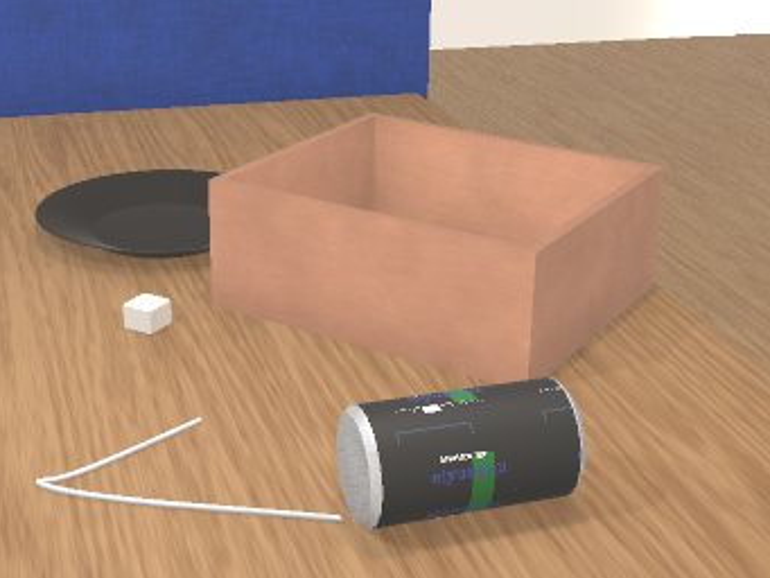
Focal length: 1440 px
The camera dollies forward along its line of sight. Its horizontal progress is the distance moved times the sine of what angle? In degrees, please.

68°.

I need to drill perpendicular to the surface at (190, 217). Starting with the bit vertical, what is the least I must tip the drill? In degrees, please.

0°.

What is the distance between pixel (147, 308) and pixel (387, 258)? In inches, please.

6.7 inches.

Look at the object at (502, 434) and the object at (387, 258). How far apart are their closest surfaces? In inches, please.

3.5 inches.

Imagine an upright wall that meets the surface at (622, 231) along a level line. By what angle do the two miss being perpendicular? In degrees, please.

90°.

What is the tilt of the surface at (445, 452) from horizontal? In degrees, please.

58°.

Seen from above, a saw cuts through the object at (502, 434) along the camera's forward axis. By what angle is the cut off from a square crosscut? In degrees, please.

19°.

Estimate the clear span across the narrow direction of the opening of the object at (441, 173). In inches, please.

7.8 inches.

